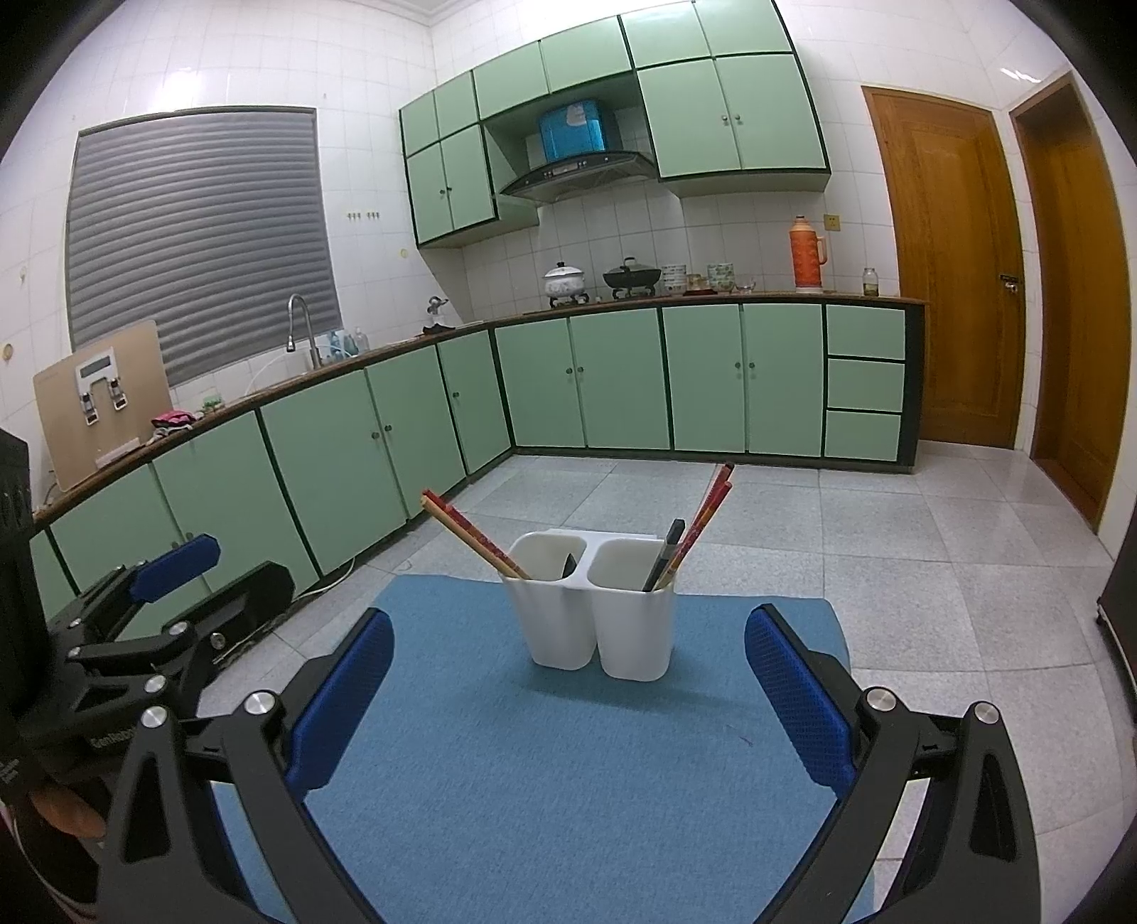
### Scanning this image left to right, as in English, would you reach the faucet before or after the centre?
before

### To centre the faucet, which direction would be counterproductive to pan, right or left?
right

